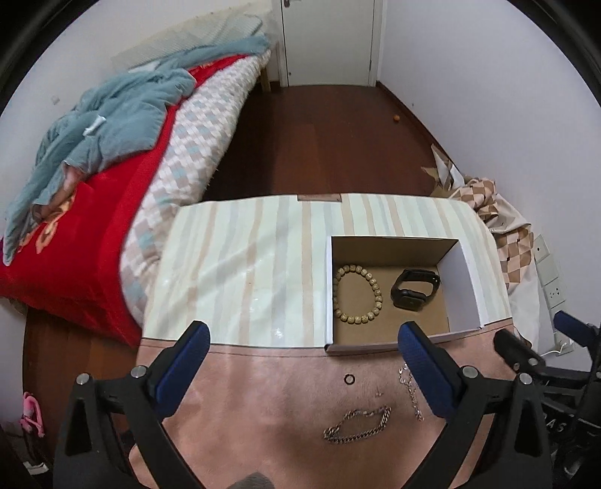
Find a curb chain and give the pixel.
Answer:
(357, 425)

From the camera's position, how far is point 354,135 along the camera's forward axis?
1.225 m

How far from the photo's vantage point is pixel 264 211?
1.184ft

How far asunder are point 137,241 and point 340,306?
1.091ft

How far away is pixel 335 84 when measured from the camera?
1.734 m

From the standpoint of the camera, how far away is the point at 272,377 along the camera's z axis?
0.239 meters

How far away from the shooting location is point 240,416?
0.213 meters

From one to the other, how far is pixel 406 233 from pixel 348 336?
18.5 centimetres

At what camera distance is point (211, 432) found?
0.653 feet

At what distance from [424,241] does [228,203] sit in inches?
12.18

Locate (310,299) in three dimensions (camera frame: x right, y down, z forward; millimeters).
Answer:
(10, 54, 286)

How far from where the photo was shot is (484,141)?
699 mm

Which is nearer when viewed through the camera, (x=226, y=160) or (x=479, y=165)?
(x=479, y=165)

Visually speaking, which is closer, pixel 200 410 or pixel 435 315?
pixel 200 410

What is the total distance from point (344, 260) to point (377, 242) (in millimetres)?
53

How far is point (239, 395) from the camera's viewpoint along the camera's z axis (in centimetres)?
22.6

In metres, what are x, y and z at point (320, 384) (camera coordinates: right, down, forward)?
(0.021, 0.147, 0.233)
